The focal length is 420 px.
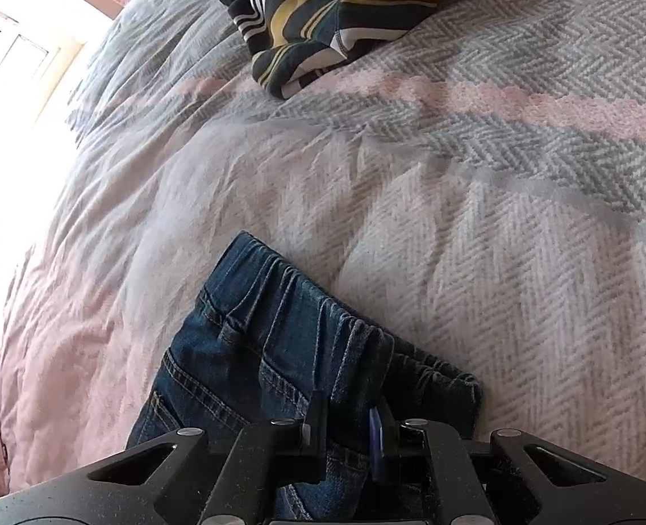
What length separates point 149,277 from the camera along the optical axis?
36.4 centimetres

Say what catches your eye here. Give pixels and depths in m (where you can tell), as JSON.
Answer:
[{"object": "striped garment", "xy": [326, 28], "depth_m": 0.304}, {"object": "elastic waistband", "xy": [326, 324]}, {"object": "herringbone blanket", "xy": [576, 227], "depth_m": 0.165}]

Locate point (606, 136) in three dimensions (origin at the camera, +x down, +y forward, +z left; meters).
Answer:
(-0.065, 0.168, -0.136)

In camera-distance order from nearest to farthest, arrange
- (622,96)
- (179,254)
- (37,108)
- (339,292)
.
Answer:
(622,96), (339,292), (179,254), (37,108)

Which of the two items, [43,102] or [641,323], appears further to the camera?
[43,102]

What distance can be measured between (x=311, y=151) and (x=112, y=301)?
282mm

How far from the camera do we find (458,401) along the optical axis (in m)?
0.15

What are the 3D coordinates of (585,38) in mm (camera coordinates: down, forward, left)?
(-136, 189, -149)

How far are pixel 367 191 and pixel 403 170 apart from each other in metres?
0.03

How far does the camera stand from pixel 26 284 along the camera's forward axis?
69.2 centimetres

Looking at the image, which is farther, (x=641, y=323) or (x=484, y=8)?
(x=484, y=8)

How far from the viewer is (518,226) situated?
18.6cm

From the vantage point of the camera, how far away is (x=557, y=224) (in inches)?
6.76

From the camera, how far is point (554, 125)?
193mm

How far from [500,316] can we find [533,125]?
11.0 centimetres

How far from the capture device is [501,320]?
175 millimetres

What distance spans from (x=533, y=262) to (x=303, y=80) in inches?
10.28

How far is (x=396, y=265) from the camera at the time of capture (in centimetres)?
22.3
